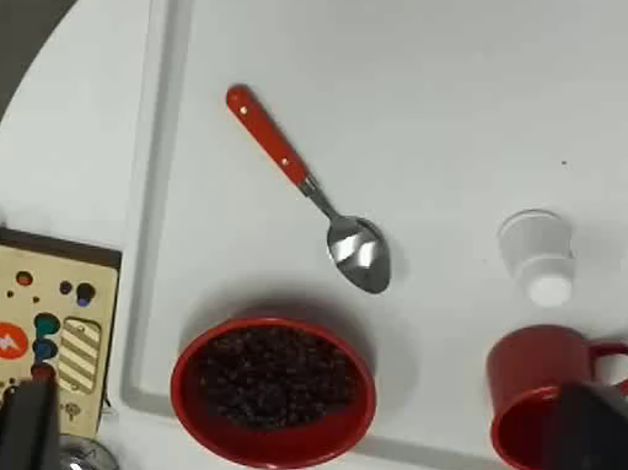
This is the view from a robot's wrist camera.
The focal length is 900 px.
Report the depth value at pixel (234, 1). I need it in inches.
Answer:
25.6 inches
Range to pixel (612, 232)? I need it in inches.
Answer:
28.0 inches
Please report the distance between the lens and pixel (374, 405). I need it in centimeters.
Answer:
76.3 centimeters
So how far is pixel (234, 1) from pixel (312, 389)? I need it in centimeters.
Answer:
33.3 centimeters
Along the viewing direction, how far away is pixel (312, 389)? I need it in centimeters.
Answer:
78.8 centimeters
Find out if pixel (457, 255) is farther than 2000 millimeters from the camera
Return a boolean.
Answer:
False
